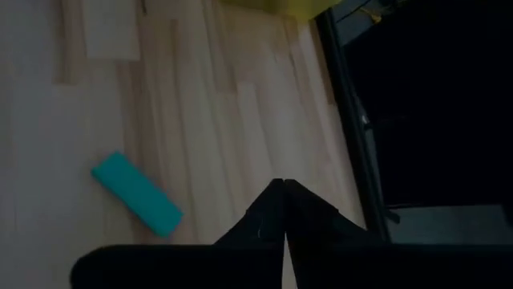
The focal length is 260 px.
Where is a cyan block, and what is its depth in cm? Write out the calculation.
Position in the image: (136, 194)
Edges: (103, 161), (175, 227)
Span in pixels = √((175 - 103)² + (227 - 161)²) = 98 px
Actual span ≈ 7.6 cm
Distance from the camera = focal length · actual span / span in pixels = 260 · 7.6 / 98 = 20.2 cm
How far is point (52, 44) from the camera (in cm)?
20.6
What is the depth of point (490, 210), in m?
2.428
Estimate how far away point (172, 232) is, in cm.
22.0
